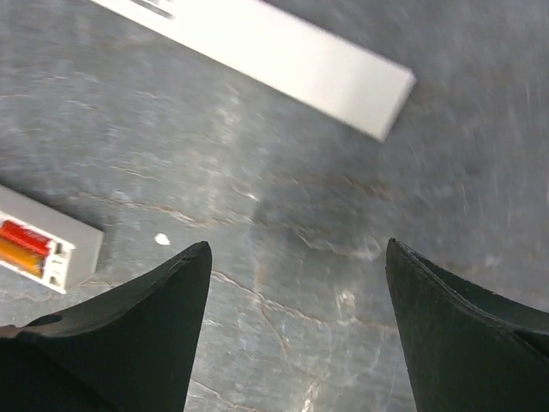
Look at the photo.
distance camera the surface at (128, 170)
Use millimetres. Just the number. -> 188
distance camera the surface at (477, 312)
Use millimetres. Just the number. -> 74
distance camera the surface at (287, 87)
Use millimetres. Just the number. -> 156
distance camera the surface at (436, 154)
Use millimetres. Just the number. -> 150
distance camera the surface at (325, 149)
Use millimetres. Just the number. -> 161
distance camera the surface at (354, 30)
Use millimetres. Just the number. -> 145
